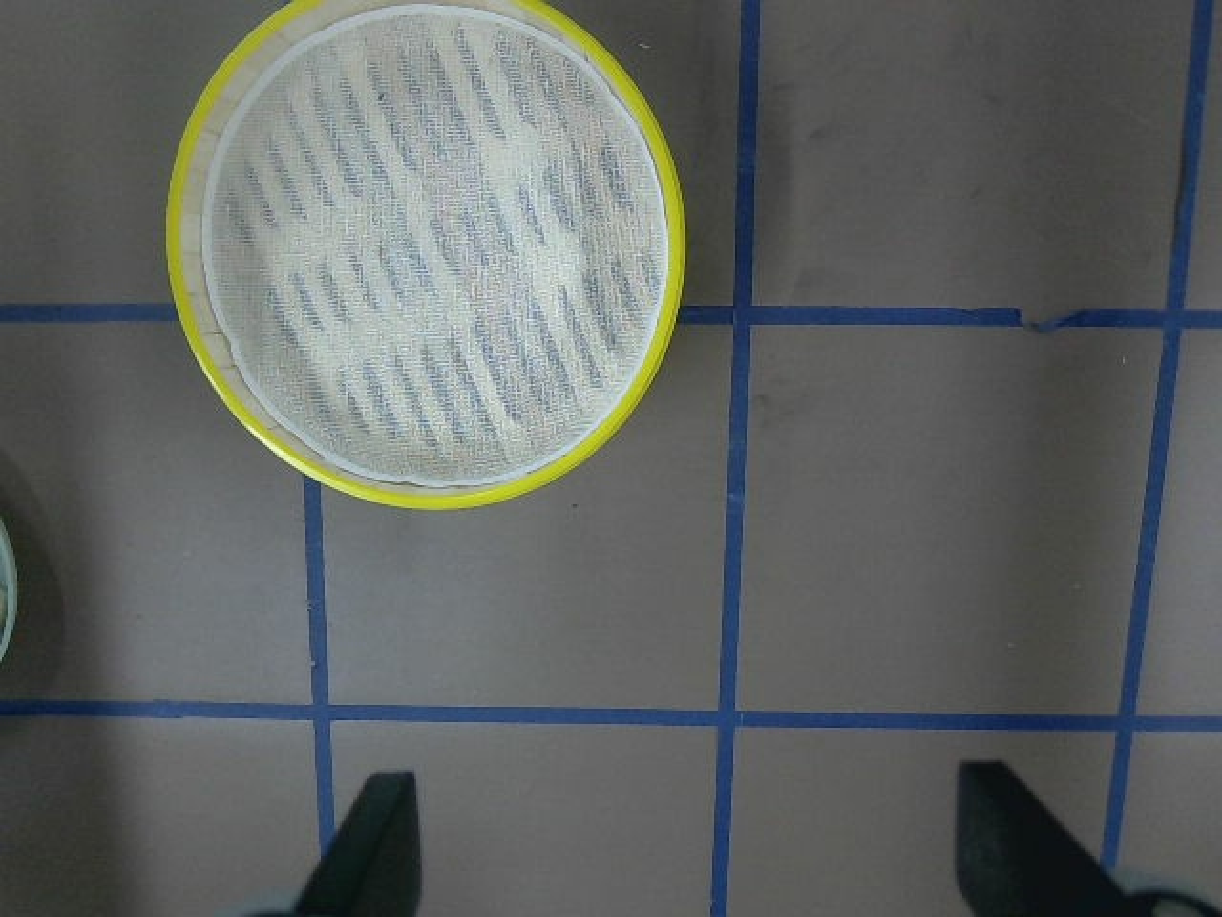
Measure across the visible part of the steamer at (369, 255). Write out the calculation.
Physical size ≈ 22.6 cm
Opposite edges: (167, 255), (684, 255)
Apparent size = 684 - 167 = 517 px
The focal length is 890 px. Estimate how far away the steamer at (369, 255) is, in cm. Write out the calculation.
Distance from the camera = focal length · physical size / apparent size = 890 · 22.6 / 517 = 38.9 cm
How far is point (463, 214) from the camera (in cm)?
40.2
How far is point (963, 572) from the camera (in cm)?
51.2
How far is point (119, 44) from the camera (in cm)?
47.0
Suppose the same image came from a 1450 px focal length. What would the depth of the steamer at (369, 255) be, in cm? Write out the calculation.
Distance from the camera = focal length · physical size / apparent size = 1450 · 22.6 / 517 = 63.4 cm
